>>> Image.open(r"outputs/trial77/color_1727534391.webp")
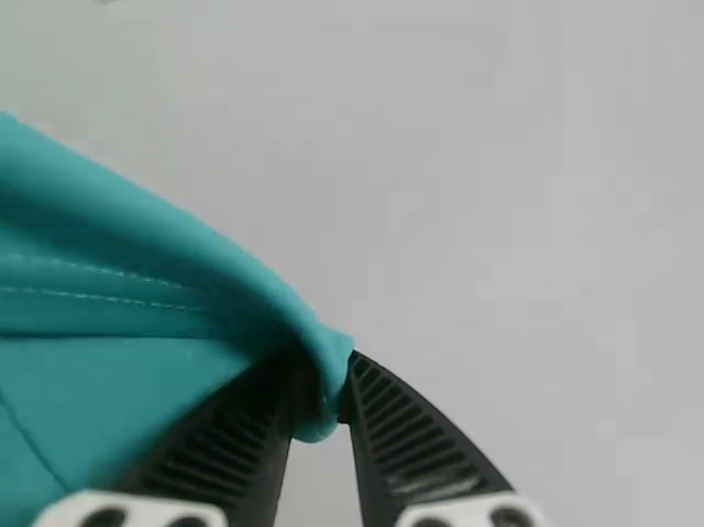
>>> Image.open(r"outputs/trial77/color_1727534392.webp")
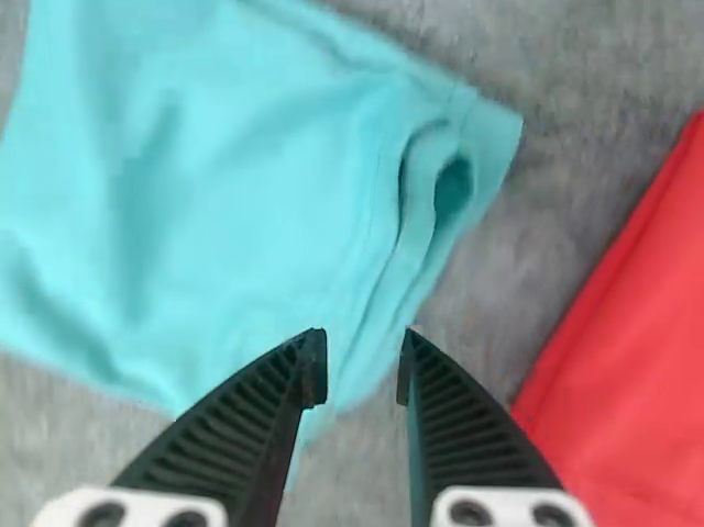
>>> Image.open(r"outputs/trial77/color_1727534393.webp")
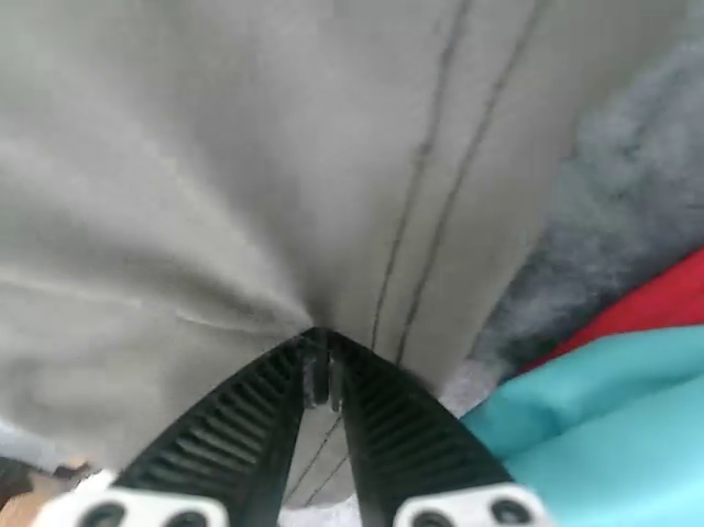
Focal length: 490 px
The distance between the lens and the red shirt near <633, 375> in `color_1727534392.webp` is 194 mm.
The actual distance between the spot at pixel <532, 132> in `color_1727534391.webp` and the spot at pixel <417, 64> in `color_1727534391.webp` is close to 98 mm.
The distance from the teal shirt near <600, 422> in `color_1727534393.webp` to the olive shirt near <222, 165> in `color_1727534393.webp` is 94 mm.
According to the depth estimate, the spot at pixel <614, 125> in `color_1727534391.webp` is 367 mm from the camera.
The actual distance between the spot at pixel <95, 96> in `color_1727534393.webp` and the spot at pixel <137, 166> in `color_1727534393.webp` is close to 17 mm.
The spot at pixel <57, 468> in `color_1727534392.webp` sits 228 mm from the camera.
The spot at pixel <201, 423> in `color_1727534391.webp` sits 93 mm from the camera.
